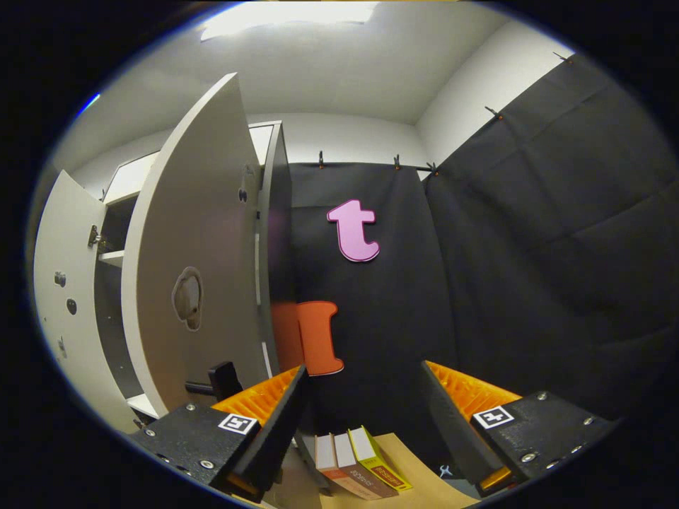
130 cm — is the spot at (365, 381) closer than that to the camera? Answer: yes
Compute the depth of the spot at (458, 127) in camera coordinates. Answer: roughly 117.0 cm
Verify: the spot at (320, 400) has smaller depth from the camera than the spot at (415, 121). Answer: yes
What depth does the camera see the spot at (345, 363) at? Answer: roughly 70.6 cm
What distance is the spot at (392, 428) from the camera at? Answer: roughly 60.9 cm
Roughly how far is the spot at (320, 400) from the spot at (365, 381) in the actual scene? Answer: roughly 18.8 cm
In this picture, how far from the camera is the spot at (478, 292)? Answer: roughly 68.2 cm
